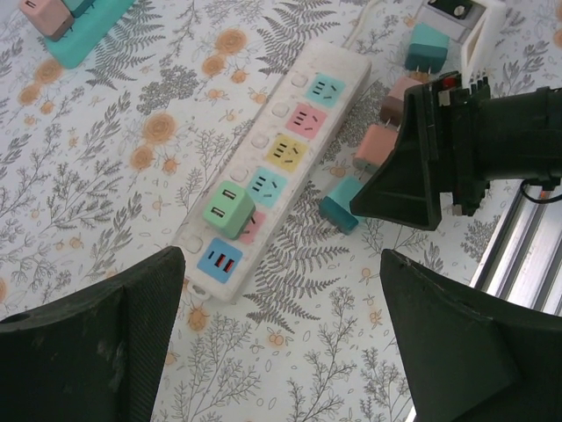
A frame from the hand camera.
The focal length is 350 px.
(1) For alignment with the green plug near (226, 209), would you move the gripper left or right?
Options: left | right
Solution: left
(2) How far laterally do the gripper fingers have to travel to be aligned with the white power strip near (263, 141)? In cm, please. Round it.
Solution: 2 cm to the left
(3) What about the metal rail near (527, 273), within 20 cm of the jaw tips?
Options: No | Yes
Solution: No
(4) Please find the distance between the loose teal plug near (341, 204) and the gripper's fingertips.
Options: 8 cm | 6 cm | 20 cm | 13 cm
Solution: 20 cm
